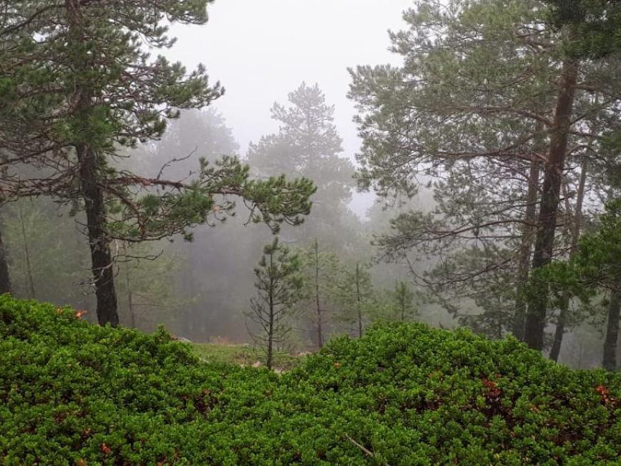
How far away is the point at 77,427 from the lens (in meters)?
5.13

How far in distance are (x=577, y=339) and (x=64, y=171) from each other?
33809 millimetres

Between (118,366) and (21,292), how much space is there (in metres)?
22.6

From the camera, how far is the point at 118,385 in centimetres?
572

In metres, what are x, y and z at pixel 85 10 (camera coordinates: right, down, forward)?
(-3.92, -3.93, 9.52)

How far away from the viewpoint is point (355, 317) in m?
17.4

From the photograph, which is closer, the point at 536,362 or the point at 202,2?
the point at 536,362

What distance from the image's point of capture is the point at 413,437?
5.27 m

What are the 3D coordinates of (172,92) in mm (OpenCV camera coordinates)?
(-2315, -2400, 9220)

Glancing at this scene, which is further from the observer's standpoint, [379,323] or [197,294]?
[197,294]

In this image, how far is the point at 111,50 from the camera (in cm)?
901

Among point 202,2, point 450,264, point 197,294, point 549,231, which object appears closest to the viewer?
point 202,2

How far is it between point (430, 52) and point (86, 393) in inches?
405

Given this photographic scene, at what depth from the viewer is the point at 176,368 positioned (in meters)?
6.26

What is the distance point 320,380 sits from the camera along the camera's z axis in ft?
20.6

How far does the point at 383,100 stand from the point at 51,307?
30.6 feet

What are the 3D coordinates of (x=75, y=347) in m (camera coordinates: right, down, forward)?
(-2.47, 1.18, 6.06)

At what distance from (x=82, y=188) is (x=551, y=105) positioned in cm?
975

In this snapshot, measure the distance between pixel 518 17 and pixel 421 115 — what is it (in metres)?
3.10

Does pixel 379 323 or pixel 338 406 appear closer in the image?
pixel 338 406

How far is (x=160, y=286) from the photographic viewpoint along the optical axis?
27.8 metres

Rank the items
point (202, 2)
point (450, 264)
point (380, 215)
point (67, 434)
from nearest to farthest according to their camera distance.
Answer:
point (67, 434)
point (202, 2)
point (450, 264)
point (380, 215)

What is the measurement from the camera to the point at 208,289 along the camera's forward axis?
43.9m
